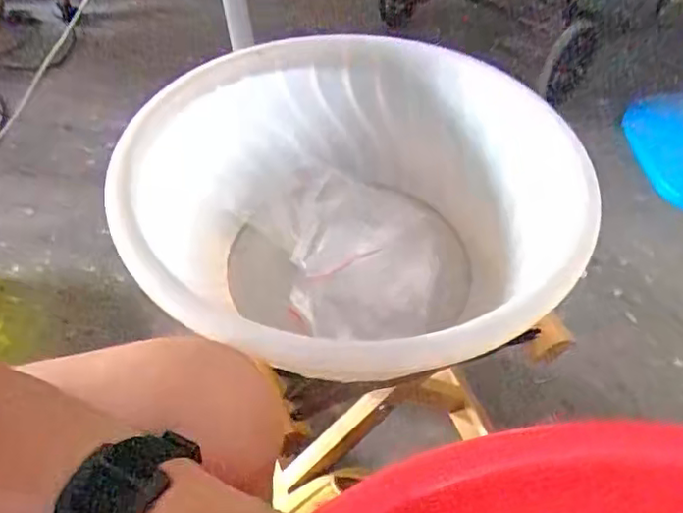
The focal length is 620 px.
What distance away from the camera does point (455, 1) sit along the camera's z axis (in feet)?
3.336

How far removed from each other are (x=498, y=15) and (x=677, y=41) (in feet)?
1.401

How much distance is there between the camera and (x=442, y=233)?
1.870ft

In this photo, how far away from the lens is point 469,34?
3.669ft

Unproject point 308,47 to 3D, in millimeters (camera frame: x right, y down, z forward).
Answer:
(-27, -174, 518)

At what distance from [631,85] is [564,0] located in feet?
0.639

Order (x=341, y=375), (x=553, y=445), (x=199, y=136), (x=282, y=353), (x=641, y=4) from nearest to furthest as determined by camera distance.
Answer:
1. (x=553, y=445)
2. (x=282, y=353)
3. (x=341, y=375)
4. (x=199, y=136)
5. (x=641, y=4)

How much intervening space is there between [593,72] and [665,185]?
235mm

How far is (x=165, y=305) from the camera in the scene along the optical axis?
401mm

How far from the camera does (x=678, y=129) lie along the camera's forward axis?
102.5 cm

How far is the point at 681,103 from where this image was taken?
103.0 cm

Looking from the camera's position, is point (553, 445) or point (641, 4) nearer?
point (553, 445)

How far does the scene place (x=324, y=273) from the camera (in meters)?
0.519

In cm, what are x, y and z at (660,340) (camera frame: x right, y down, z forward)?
(42.1, 11.1, 81.6)

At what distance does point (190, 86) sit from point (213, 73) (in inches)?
1.04

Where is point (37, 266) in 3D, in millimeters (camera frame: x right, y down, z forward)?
(-487, 17, 1001)

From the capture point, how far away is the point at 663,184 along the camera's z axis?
1033mm

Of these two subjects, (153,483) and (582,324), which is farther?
(582,324)

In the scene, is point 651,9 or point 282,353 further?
point 651,9

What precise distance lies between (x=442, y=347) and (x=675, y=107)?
861 millimetres

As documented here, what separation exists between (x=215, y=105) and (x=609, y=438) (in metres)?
0.449

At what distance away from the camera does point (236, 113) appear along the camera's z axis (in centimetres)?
60.0

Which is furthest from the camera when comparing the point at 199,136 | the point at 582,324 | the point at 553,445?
the point at 582,324
